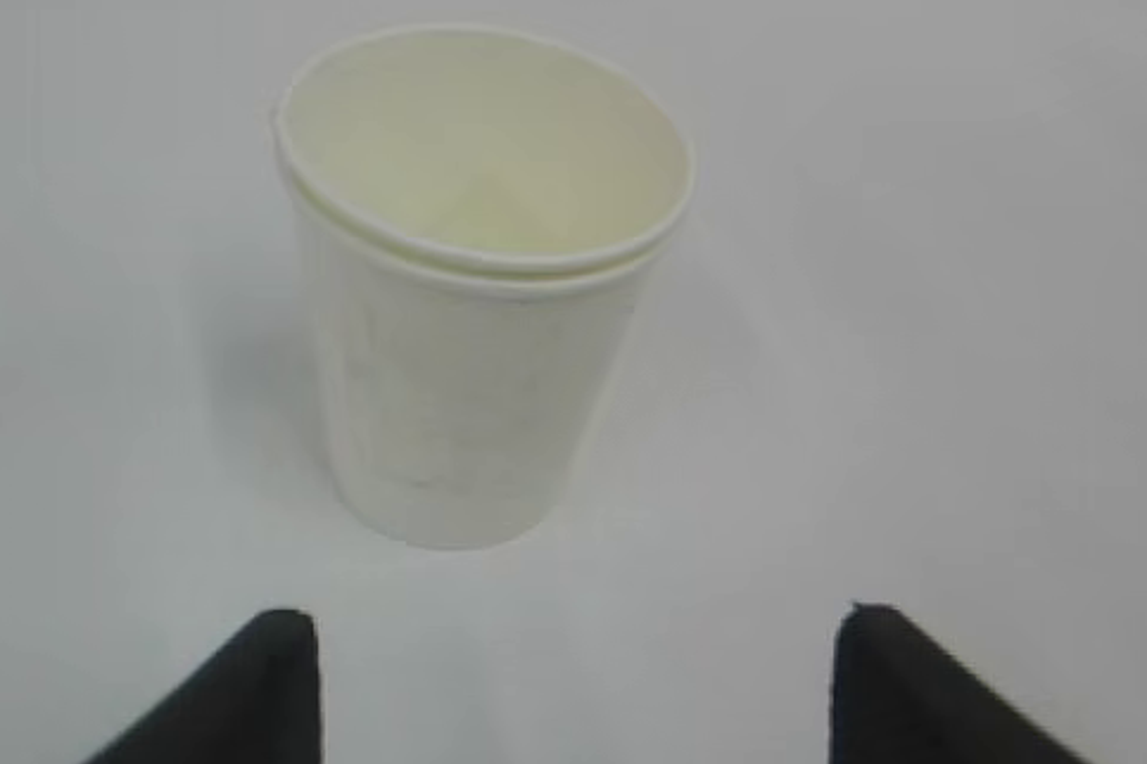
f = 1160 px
the cup distance from viewpoint: 23.6 cm
width of the cup: 6.3 cm
real length of the cup: 9.9 cm
